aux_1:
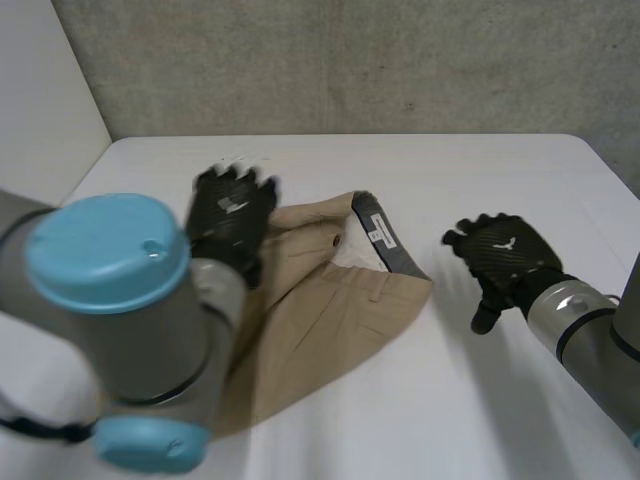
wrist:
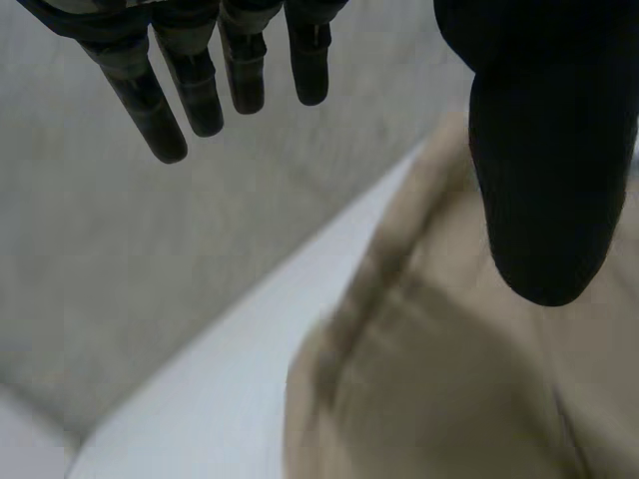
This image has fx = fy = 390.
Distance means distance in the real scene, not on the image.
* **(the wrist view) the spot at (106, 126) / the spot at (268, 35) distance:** 0.30 m
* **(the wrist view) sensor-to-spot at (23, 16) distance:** 0.55 m
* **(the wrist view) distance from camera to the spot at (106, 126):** 0.61 m
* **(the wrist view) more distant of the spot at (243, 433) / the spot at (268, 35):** the spot at (268, 35)
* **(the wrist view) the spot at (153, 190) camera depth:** 0.64 m
